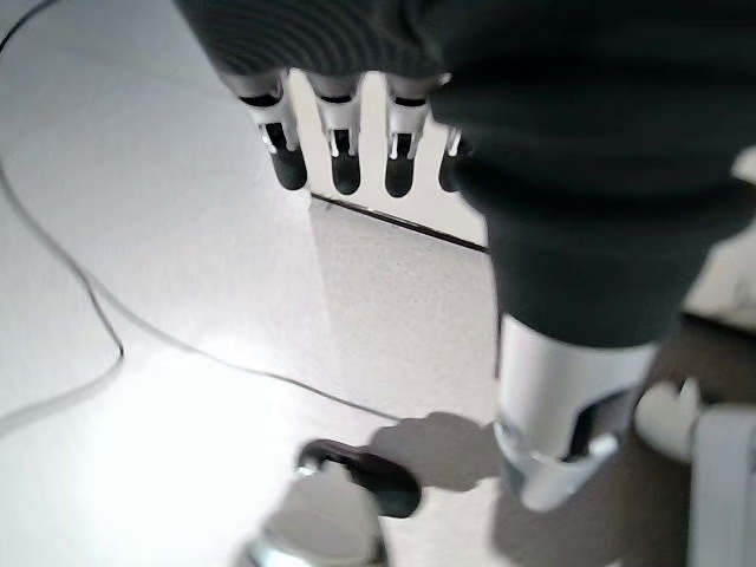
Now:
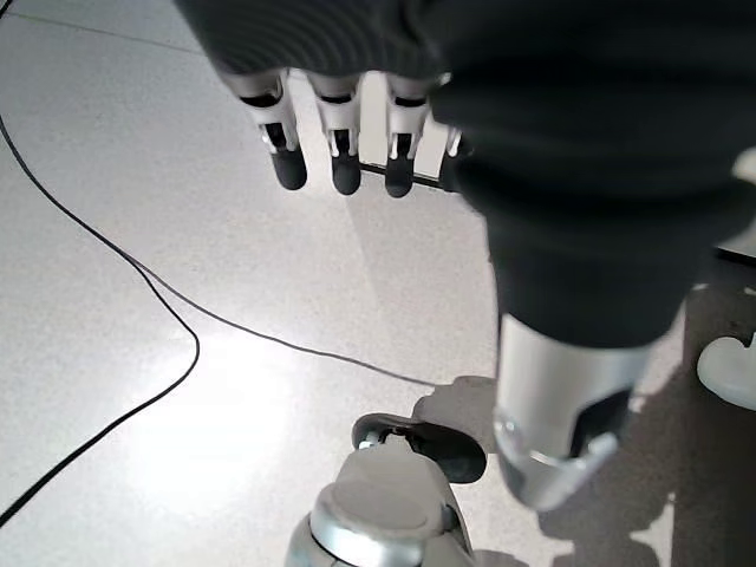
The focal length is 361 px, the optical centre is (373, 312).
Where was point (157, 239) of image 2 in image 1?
[125, 254]
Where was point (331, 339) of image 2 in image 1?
[283, 363]
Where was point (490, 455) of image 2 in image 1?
[428, 488]
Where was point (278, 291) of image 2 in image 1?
[236, 312]
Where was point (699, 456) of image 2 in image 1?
[630, 504]
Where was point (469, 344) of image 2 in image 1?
[417, 376]
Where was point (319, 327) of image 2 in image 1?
[272, 350]
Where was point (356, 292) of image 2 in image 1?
[312, 318]
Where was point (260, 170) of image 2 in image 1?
[233, 198]
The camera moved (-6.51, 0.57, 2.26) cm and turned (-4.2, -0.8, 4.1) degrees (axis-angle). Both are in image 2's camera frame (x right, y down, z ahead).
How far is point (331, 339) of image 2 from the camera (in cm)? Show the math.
In image 1: (283, 363)
Lens distortion: small
Corrected for the turn = (283, 363) rotated by (4.2, 0.8, -4.1) degrees = (292, 342)
Shift in x = 292 - 331 = -39 px
Pixels from centre = 292 - 373 = -81 px
Depth = (focal length * move right - pixels from centre * move ahead) / shift = (361 * (-6.51) - (-81) * 2.26) / (-39) = (-2350.11 - (-183.06)) / (-39) = -2167.05 / (-39) = 55.6 cm
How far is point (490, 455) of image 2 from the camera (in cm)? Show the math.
In image 1: (428, 488)
Lens distortion: small
Corrected for the turn = (428, 488) rotated by (4.2, 0.8, -4.1) degrees = (443, 452)
Shift in x = 443 - 490 = -47 px
Pixels from centre = 443 - 373 = 70 px
Depth = (focal length * move right - pixels from centre * move ahead) / shift = (361 * (-6.51) - 70 * 2.26) / (-47) = (-2350.11 - 158.2) / (-47) = -2508.31 / (-47) = 53.4 cm
